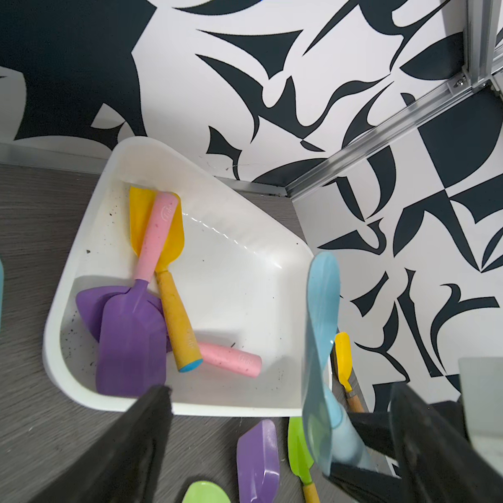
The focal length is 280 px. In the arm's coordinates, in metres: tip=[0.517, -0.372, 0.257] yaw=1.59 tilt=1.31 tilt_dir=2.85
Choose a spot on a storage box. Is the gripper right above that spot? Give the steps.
Storage box: at (247, 269)
Going straight down, the gripper lands at: (44, 451)
Error right in the picture: about 0.181 m
Error up in the picture: about 0.245 m
Picture right, in the arm's axes = (cos(yaw), sin(yaw)) = (cos(1.59), sin(1.59)) = (-0.019, 1.000)
Picture up, in the arm's axes = (-sin(yaw), cos(yaw)) = (-1.000, -0.019)
Move = error right * picture right + error up * picture up = 0.181 * (-0.019, 1.000) + 0.245 * (-1.000, -0.019) = (-0.248, 0.176) m
New position = tip + move = (0.517, -0.372) + (-0.248, 0.176) = (0.269, -0.196) m
Distance to move = sqrt((-0.248)^2 + 0.176^2) = 0.304 m
Lined up (within 0.02 m)? 0.304 >= 0.02, so no
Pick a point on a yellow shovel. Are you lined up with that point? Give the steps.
Yellow shovel: at (176, 243)
Going straight down, the gripper lands at: (44, 451)
Error right in the picture: about 0.038 m
Error up in the picture: about 0.190 m
Picture right, in the arm's axes = (cos(yaw), sin(yaw)) = (cos(1.59), sin(1.59)) = (-0.019, 1.000)
Picture up, in the arm's axes = (-sin(yaw), cos(yaw)) = (-1.000, -0.019)
Move = error right * picture right + error up * picture up = 0.038 * (-0.019, 1.000) + 0.190 * (-1.000, -0.019) = (-0.191, 0.034) m
New position = tip + move = (0.517, -0.372) + (-0.191, 0.034) = (0.326, -0.338) m
Distance to move = sqrt((-0.191)^2 + 0.034^2) = 0.194 m
Lined up (within 0.02 m)? 0.194 >= 0.02, so no
